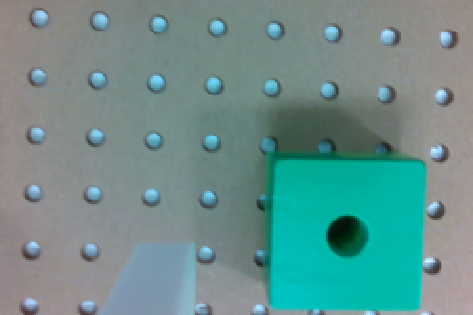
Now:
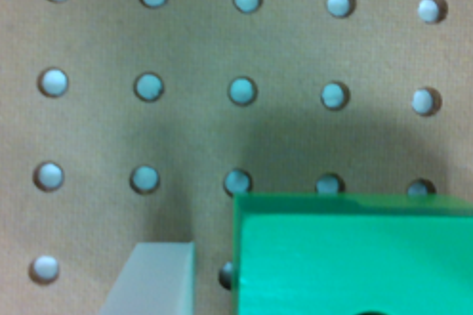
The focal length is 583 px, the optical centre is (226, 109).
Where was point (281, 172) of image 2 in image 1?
[295, 138]
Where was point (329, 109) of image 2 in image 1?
[325, 99]
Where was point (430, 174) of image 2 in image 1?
[388, 139]
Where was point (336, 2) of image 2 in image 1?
[330, 32]
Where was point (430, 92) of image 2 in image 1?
[388, 88]
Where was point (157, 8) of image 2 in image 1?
[219, 37]
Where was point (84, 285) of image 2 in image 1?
[175, 206]
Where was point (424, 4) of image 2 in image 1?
[385, 33]
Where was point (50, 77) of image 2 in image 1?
[154, 79]
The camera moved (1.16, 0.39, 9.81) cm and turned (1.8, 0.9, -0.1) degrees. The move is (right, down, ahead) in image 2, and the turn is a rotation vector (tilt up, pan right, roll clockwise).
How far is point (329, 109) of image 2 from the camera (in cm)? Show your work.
Same point in image 1: (325, 99)
Lens distortion: small
Without the rotation = (325, 99) rotated by (-1.8, -0.9, 0.1) degrees = (316, 117)
Parallax in x = 316 - 329 = -13 px
Pixels from centre = 316 - 226 = 90 px
Depth = (focal length × move right - pixels from centre × move ahead) / parallax = (583 × 1.16 - 90 × 9.81) / (-13) = (676.28 - 882.9) / (-13) = -206.62 / (-13) = 15.9 cm
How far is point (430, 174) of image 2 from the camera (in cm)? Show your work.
Same point in image 1: (388, 139)
Lens distortion: small
Without the rotation = (388, 139) rotated by (-1.8, -0.9, 0.1) degrees = (378, 158)
Parallax in x = 378 - 430 = -52 px
Pixels from centre = 378 - 226 = 152 px
Depth = (focal length × move right - pixels from centre × move ahead) / parallax = (583 × 1.16 - 152 × 9.81) / (-52) = (676.28 - 1491.12) / (-52) = -814.84 / (-52) = 15.7 cm
